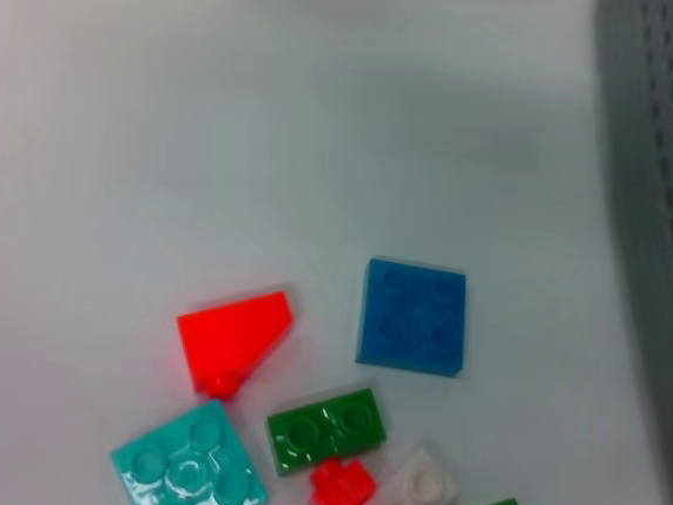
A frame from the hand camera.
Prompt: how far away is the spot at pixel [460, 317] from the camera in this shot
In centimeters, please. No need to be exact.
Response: 22 centimeters

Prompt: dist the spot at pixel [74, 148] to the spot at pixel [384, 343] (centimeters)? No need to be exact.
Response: 11 centimeters

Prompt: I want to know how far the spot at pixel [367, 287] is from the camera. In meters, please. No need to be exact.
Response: 0.22 meters

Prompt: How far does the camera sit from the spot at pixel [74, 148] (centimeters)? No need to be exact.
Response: 23 centimeters

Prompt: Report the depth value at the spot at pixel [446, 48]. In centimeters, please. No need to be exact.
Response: 27 centimeters

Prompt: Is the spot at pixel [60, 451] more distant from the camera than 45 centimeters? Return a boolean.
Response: False

